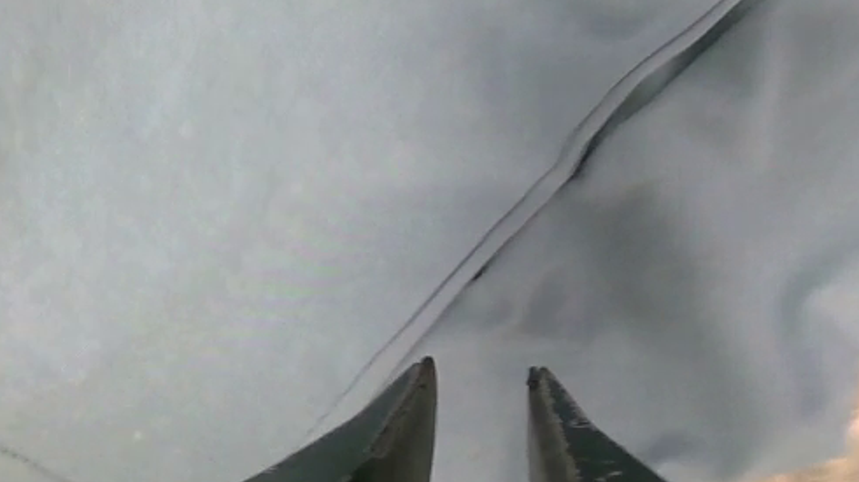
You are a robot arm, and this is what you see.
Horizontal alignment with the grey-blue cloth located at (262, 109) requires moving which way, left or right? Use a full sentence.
With the gripper as reference, the grey-blue cloth located at (262, 109) sits to the left.
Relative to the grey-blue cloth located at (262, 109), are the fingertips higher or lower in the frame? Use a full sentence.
In the frame, the fingertips appear lower than the grey-blue cloth located at (262, 109).
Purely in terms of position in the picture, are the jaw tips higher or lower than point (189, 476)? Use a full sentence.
The jaw tips are higher in the picture.
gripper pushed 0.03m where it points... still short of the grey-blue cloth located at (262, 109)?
yes
